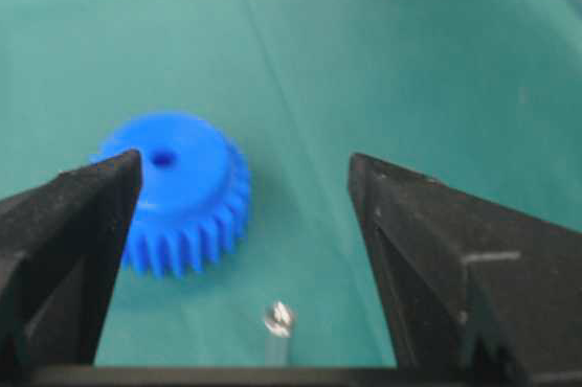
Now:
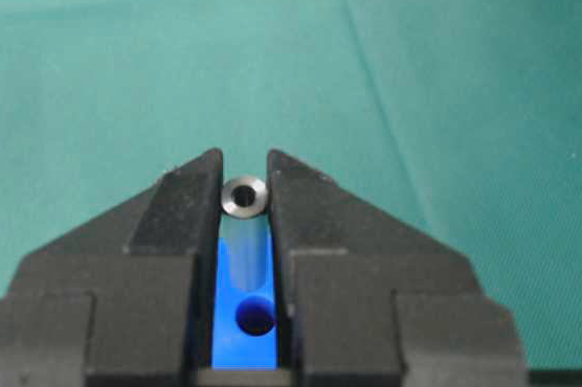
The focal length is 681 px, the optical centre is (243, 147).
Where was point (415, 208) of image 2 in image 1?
[291, 121]
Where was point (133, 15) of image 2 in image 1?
[82, 6]
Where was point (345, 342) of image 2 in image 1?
on the gripper
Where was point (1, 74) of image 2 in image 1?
out of view
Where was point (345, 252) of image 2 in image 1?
on the gripper
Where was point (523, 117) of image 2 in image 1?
[373, 63]
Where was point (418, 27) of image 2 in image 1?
[298, 10]
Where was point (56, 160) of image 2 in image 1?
[21, 99]
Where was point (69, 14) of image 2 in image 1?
[32, 6]
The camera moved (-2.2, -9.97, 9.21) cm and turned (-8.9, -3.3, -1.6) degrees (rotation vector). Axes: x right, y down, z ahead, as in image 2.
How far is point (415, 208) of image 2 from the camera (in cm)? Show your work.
In image 1: (291, 121)
Lens distortion: small
Without the rotation = (291, 121) rotated by (8.9, 3.3, 1.6) degrees = (334, 15)
Shift in y = 15 − 208 = -193 px
Pixels from centre = 15 − 147 = -132 px
Depth = (focal length × move down − pixels from centre × move ahead) ÷ shift = (681 × (-9.97) − (-132) × 9.21) ÷ (-193) = (-6789.57 − (-1215.72)) ÷ (-193) = -5573.85 ÷ (-193) = 28.9 cm
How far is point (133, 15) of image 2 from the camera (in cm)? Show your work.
In image 1: (82, 6)
Lens distortion: small
Without the rotation = (82, 6) rotated by (8.9, 3.3, 1.6) degrees = (122, -111)
Shift in y = -111 − 15 = -126 px
Pixels from centre = -111 − 147 = -258 px
Depth = (focal length × move down − pixels from centre × move ahead) ÷ shift = (681 × (-9.97) − (-258) × 9.21) ÷ (-126) = (-6789.57 − (-2376.18)) ÷ (-126) = -4413.39 ÷ (-126) = 35.0 cm
